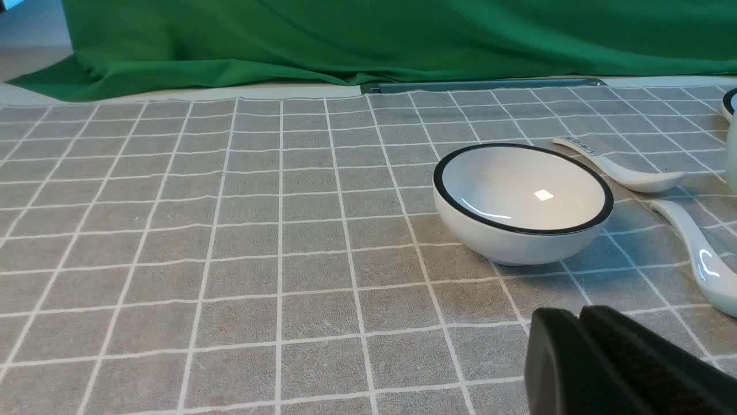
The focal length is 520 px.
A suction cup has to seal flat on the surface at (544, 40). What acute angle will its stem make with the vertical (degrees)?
65
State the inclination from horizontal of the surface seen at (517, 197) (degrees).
34
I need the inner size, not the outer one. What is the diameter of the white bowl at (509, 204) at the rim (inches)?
4.0
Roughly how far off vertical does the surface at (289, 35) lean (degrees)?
2
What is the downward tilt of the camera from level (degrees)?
34
